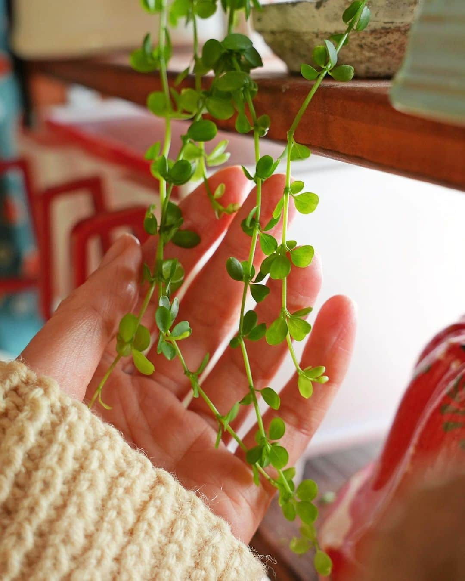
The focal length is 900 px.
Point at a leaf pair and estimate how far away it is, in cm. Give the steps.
Position in the image: (134, 343)
Opposite edges: (124, 315), (146, 375)
Apparent size = √((146 − 124)² + (375 − 315)²) = 64 px
Real size ≈ 2.1 cm
Distance from the camera = focal length × real size ÷ apparent size = 900 × 2.1 ÷ 64 = 29.5 cm
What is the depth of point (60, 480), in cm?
27.3
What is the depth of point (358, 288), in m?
0.398
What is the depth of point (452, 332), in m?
0.337
